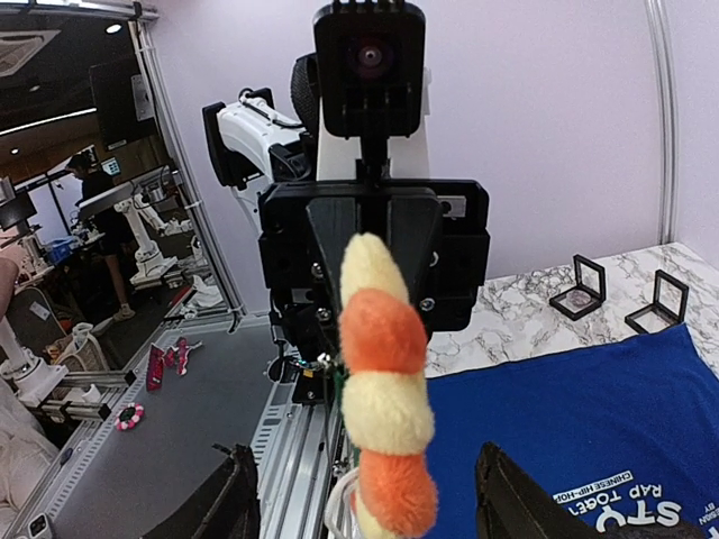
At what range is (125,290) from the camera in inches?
130.97

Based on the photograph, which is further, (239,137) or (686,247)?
(686,247)

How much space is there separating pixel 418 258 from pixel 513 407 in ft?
1.343

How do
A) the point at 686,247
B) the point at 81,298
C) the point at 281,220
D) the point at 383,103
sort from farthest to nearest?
the point at 81,298, the point at 686,247, the point at 281,220, the point at 383,103

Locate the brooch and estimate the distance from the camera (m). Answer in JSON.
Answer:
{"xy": [385, 414], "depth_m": 0.052}

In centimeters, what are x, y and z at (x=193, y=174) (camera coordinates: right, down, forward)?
(-35.8, -20.1, 75.6)

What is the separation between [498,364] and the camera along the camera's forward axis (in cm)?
52.6

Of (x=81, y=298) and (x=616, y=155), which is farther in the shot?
(x=81, y=298)

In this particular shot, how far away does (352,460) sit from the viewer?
1.493ft

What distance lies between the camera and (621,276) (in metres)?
0.614

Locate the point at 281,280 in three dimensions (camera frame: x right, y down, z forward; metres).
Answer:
(-0.036, 0.005, 0.170)

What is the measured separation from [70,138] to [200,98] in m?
4.344

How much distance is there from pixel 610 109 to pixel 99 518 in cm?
115.4

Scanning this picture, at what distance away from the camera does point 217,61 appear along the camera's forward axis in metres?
0.644

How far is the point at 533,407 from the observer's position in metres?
0.435

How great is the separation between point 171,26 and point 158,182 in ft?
1.456

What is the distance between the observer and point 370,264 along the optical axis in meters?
0.070

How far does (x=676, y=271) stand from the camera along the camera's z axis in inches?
22.39
